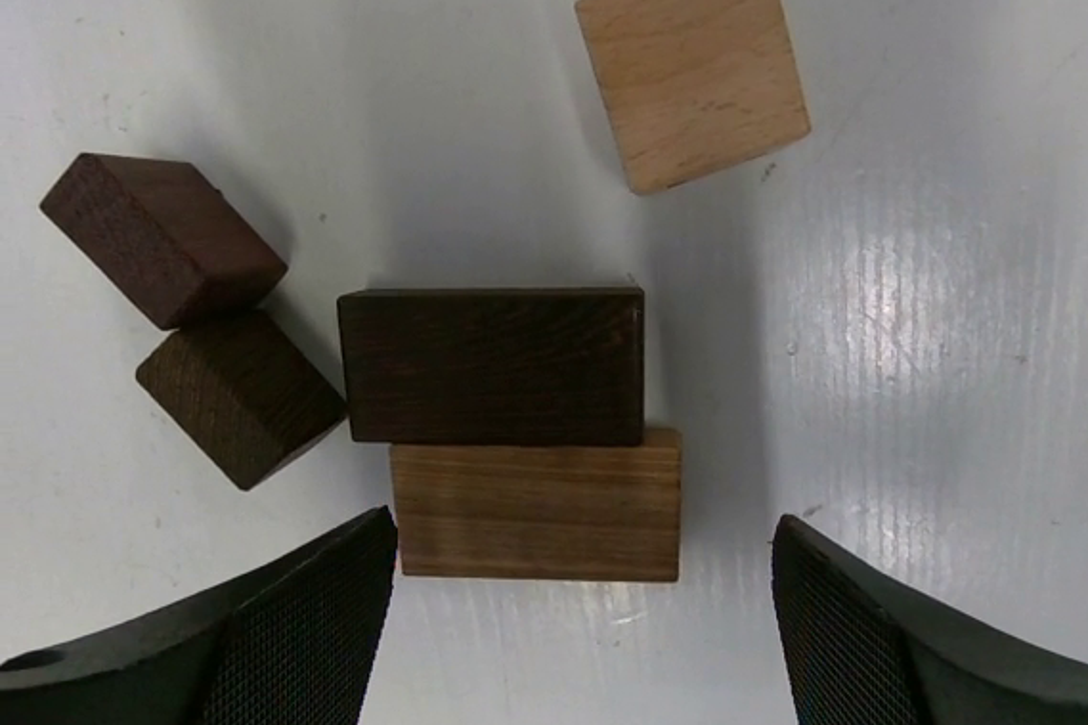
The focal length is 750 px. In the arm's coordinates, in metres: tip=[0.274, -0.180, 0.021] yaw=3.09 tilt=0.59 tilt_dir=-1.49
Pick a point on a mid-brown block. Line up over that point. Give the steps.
Mid-brown block: at (536, 509)
Going straight down, the gripper lands at: (581, 525)
Offset right in the image ≈ -0.009 m
Offset up in the image ≈ 0.003 m
Image right, in the arm's axes = (cos(yaw), sin(yaw)) = (cos(3.09), sin(3.09)) = (-0.999, 0.052)
Image up, in the arm's axes = (-sin(yaw), cos(yaw)) = (-0.052, -0.999)
Move = offset right × image right + offset up × image up = -0.009 × (-0.999, 0.052) + 0.003 × (-0.052, -0.999) = (0.009, -0.003) m
Goal = tip + move = (0.274, -0.180) + (0.009, -0.003) = (0.283, -0.183) m
Distance to move = √(0.009² + (-0.003)²) = 0.009 m
Already lined up (within 0.02 m)? 0.009 < 0.02, so yes
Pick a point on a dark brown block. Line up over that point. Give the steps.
Dark brown block: at (490, 366)
Going straight down, the gripper lands at: (581, 525)
Offset right in the image ≈ -0.018 m
Offset up in the image ≈ 0.031 m
Image right, in the arm's axes = (cos(yaw), sin(yaw)) = (cos(3.09), sin(3.09)) = (-0.999, 0.052)
Image up, in the arm's axes = (-sin(yaw), cos(yaw)) = (-0.052, -0.999)
Move = offset right × image right + offset up × image up = -0.018 × (-0.999, 0.052) + 0.031 × (-0.052, -0.999) = (0.016, -0.032) m
Goal = tip + move = (0.274, -0.180) + (0.016, -0.032) = (0.290, -0.212) m
Distance to move = √(0.016² + (-0.032)²) = 0.036 m
Already lined up (within 0.02 m)? 0.036 ≥ 0.02, so no
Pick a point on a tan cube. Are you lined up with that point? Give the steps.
Tan cube: at (693, 75)
Going straight down, the gripper lands at: (581, 525)
Offset right in the image ≈ 0.019 m
Offset up in the image ≈ 0.080 m
Image right, in the arm's axes = (cos(yaw), sin(yaw)) = (cos(3.09), sin(3.09)) = (-0.999, 0.052)
Image up, in the arm's axes = (-sin(yaw), cos(yaw)) = (-0.052, -0.999)
Move = offset right × image right + offset up × image up = 0.019 × (-0.999, 0.052) + 0.080 × (-0.052, -0.999) = (-0.023, -0.079) m
Goal = tip + move = (0.274, -0.180) + (-0.023, -0.079) = (0.251, -0.259) m
Distance to move = √((-0.023)² + (-0.079)²) = 0.082 m
Lined up (within 0.02 m)? 0.082 ≥ 0.02, so no
